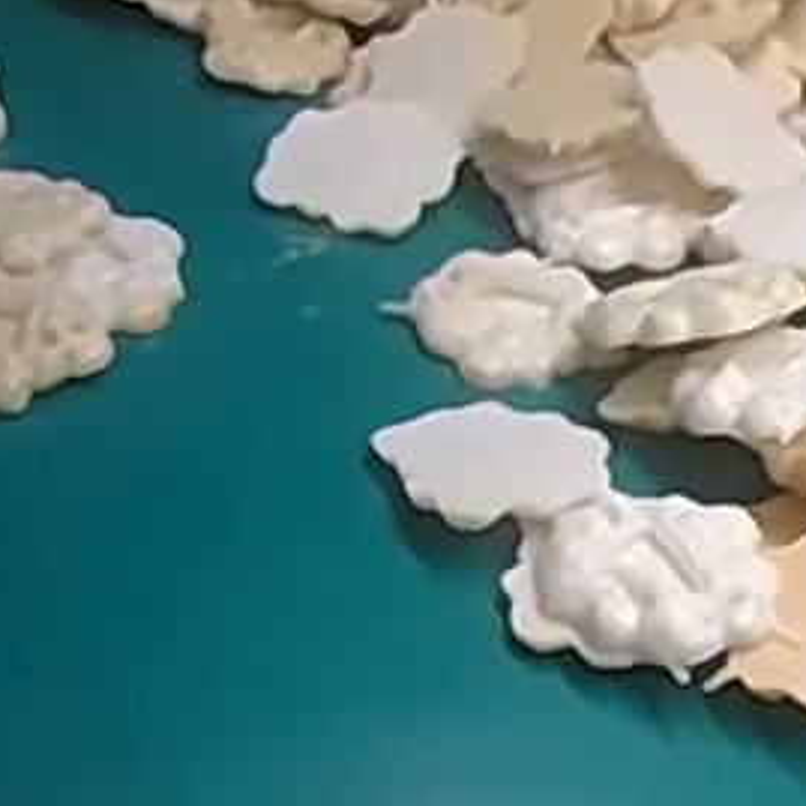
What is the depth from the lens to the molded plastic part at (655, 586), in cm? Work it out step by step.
Opposite edges: (502, 577), (775, 624)
Actual size parallel to the image plane: about 7.5 cm
Size in pixels = sqrt((775 - 502)^2 + (624 - 577)^2) = 277 px
Focal length: about 1720 px
Depth = focal length * actual size / size in pixels = 1720 * 7.5 / 277 = 46.6 cm
